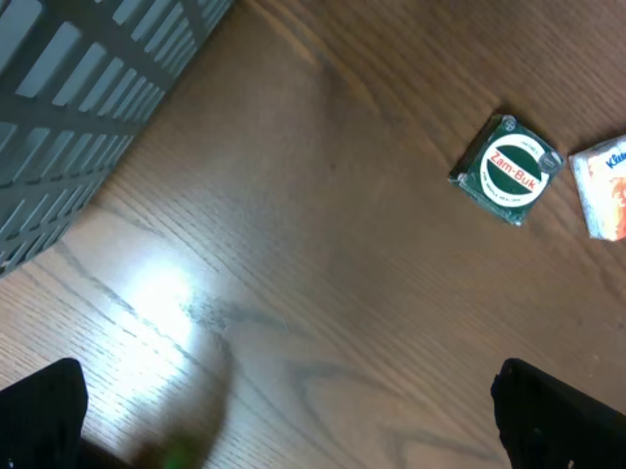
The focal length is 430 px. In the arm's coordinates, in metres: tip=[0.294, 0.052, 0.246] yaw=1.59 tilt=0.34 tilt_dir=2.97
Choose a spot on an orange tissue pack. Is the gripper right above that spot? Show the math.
Orange tissue pack: pixel (614, 168)
Going straight down, the gripper lands at: (263, 237)
Error right in the image: about 0.267 m
Error up in the image: about 0.060 m
Image right, in the arm's axes = (cos(yaw), sin(yaw)) = (cos(1.59), sin(1.59)) = (-0.019, 1.000)
Image up, in the arm's axes = (-sin(yaw), cos(yaw)) = (-1.000, -0.019)
Move = error right * image right + error up * image up = 0.267 * (-0.019, 1.000) + 0.060 * (-1.000, -0.019) = (-0.065, 0.266) m
Goal = tip + move = (0.294, 0.052) + (-0.065, 0.266) = (0.229, 0.318) m
Length of the move = sqrt((-0.065)^2 + 0.266^2) = 0.274 m
Lined up (within 0.02 m)? 0.274 >= 0.02, so no
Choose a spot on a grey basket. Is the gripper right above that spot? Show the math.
Grey basket: pixel (5, 121)
Going straight down, the gripper lands at: (263, 237)
Error right in the image: about -0.086 m
Error up in the image: about 0.064 m
Image right, in the arm's axes = (cos(yaw), sin(yaw)) = (cos(1.59), sin(1.59)) = (-0.019, 1.000)
Image up, in the arm's axes = (-sin(yaw), cos(yaw)) = (-1.000, -0.019)
Move = error right * image right + error up * image up = -0.086 * (-0.019, 1.000) + 0.064 * (-1.000, -0.019) = (-0.062, -0.087) m
Goal = tip + move = (0.294, 0.052) + (-0.062, -0.087) = (0.232, -0.035) m
Length of the move = sqrt((-0.062)^2 + (-0.087)^2) = 0.107 m
Lined up (within 0.02 m)? 0.107 >= 0.02, so no
